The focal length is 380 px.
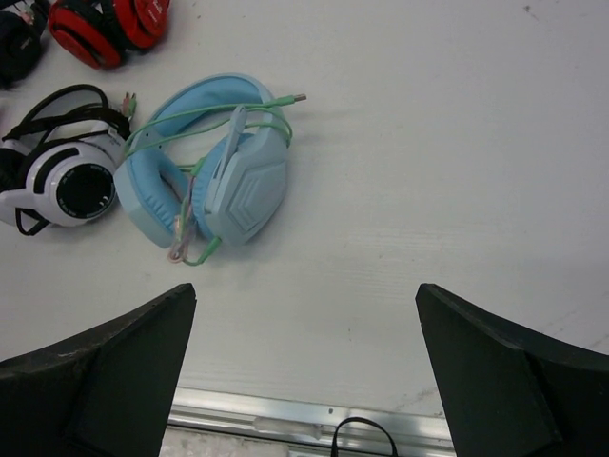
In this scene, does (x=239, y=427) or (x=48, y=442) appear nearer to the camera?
(x=48, y=442)

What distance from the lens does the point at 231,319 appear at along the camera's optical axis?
1.307 feet

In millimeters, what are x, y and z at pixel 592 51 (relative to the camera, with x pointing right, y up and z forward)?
(300, 190, 393)

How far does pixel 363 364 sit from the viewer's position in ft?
1.180

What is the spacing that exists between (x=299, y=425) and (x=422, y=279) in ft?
0.605

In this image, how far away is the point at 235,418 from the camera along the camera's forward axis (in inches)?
14.52

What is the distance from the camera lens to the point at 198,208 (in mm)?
350

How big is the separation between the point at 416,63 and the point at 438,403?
365 mm

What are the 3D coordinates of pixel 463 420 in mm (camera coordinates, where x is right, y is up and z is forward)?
(44, -54, 106)

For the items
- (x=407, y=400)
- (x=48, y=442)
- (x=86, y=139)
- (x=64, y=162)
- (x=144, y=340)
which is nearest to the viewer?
(x=48, y=442)

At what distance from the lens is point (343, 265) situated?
0.389 m

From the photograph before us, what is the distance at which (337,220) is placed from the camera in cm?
40.3

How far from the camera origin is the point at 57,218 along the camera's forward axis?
1.351ft

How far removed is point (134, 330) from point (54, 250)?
1.527 feet

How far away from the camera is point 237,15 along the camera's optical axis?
51.2 centimetres

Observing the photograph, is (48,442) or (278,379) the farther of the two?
(278,379)

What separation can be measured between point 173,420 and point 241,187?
249mm

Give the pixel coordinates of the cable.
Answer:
[282, 101]
